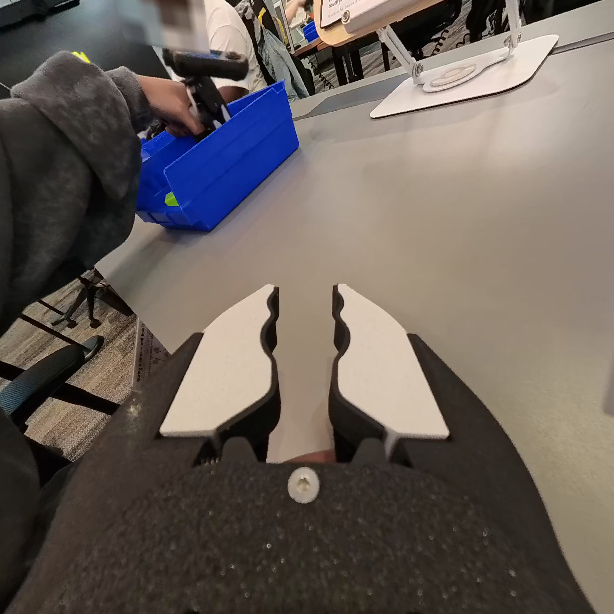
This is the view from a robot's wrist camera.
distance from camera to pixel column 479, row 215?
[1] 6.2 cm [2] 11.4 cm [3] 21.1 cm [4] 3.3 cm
3
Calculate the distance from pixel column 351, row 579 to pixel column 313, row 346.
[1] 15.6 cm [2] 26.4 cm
1
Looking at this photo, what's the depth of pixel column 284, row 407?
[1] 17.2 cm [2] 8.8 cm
1
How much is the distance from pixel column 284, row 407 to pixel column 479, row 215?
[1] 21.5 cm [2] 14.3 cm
1
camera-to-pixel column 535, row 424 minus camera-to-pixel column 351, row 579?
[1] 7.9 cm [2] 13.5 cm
1
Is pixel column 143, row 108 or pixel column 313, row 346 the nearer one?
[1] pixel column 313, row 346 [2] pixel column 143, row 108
1
